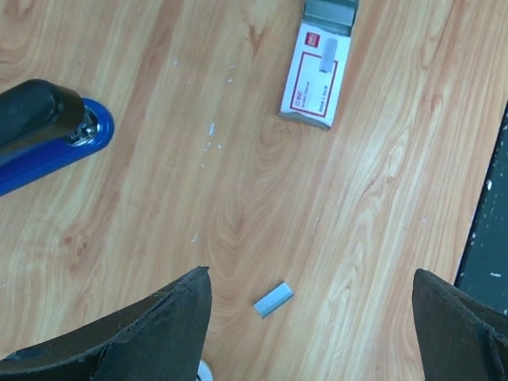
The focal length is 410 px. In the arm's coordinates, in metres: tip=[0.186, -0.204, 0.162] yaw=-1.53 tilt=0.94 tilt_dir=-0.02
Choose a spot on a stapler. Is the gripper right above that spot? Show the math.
Stapler: pixel (0, 164)
Going straight down, the gripper lands at: (290, 262)
Offset right in the image ~ -0.177 m
Offset up in the image ~ 0.057 m
Image right, in the arm's axes = (cos(yaw), sin(yaw)) = (cos(-1.53), sin(-1.53)) = (0.041, -0.999)
Image up, in the arm's axes = (-sin(yaw), cos(yaw)) = (0.999, 0.041)
Move = offset right * image right + offset up * image up = -0.177 * (0.041, -0.999) + 0.057 * (0.999, 0.041) = (0.050, 0.179) m
New position = tip + move = (0.186, -0.204) + (0.050, 0.179) = (0.236, -0.025) m
Length of the move = sqrt(0.050**2 + 0.179**2) = 0.186 m
Lined up (within 0.02 m)? 0.186 >= 0.02, so no
